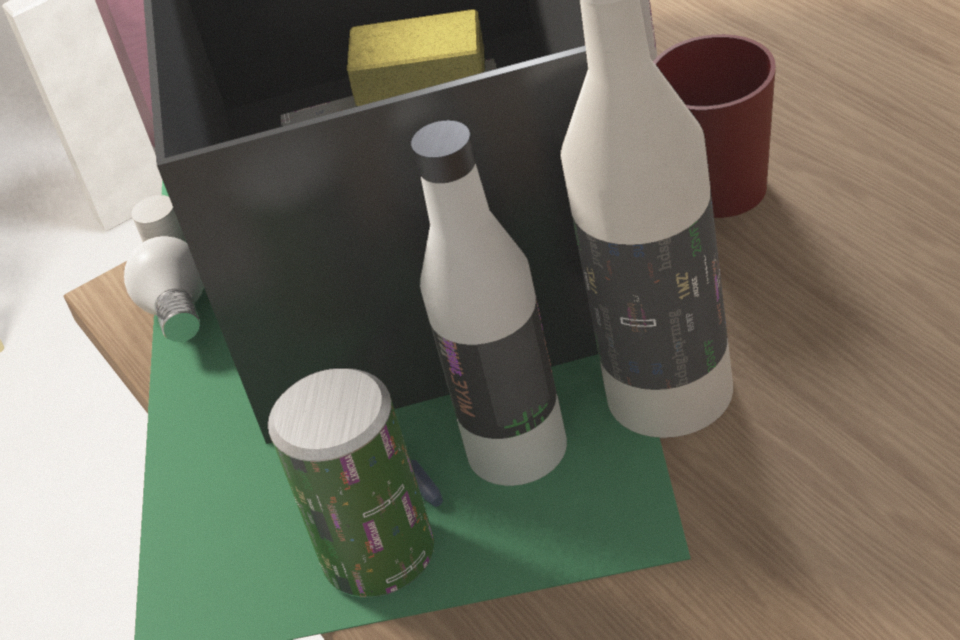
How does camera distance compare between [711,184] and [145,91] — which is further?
[145,91]

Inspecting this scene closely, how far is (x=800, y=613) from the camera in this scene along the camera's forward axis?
0.882 m

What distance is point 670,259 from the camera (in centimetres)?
89.9

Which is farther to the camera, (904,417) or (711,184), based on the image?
(711,184)

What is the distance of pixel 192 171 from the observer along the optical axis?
90.7 cm

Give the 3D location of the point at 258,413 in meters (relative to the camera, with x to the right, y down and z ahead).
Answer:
(-0.135, 0.057, 1.029)

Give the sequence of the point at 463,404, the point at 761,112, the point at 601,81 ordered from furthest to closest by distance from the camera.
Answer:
the point at 761,112
the point at 463,404
the point at 601,81

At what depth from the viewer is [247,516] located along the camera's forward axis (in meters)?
1.005

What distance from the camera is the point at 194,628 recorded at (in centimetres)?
94.9

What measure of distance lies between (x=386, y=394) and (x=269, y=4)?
1.606ft

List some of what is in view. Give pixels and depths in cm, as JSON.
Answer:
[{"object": "cup", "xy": [731, 124], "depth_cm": 106.3}, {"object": "bulb", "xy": [166, 285], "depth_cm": 111.4}]

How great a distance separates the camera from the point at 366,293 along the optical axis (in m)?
0.984

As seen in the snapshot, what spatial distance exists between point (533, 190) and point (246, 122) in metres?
0.415

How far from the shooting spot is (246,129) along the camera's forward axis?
130.0 cm

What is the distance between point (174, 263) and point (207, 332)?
5.2 cm

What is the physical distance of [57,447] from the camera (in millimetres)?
2410

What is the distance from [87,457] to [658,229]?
165.1 centimetres

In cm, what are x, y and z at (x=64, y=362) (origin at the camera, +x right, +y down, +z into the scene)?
(-62.7, 6.4, 254.5)
